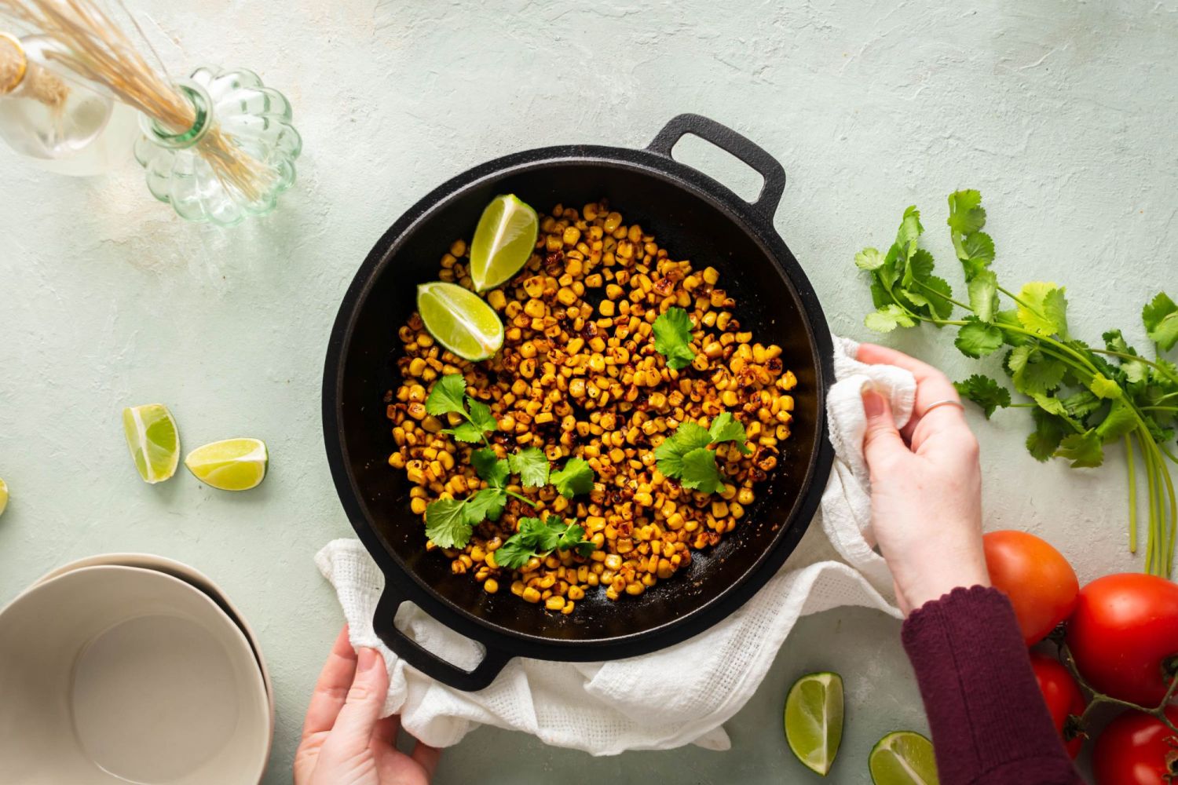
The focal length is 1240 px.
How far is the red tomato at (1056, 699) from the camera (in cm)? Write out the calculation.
Edges: (1033, 652), (1077, 755)
Actual span ~ 6.8 cm
Span in the image = sqrt((1077 - 1033)**2 + (755 - 652)**2) = 112 px
Depth = focal length * actual span / span in the image = 1240 * 6.8 / 112 = 75.3 cm
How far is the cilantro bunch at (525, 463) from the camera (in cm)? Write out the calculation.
Edges: (458, 373), (458, 549)
Actual span ~ 10.5 cm
Span in the image = 549 - 373 = 176 px
Depth = focal length * actual span / span in the image = 1240 * 10.5 / 176 = 74.0 cm
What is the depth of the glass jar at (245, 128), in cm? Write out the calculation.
Edges: (134, 147), (301, 147)
Actual span ~ 10.2 cm
Span in the image = 301 - 134 = 167 px
Depth = focal length * actual span / span in the image = 1240 * 10.2 / 167 = 75.7 cm
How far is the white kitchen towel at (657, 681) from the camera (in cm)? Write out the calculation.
Edges: (348, 633), (914, 403)
Actual span ~ 36.5 cm
Span in the image = sqrt((914 - 348)**2 + (633 - 403)**2) = 611 px
Depth = focal length * actual span / span in the image = 1240 * 36.5 / 611 = 74.1 cm
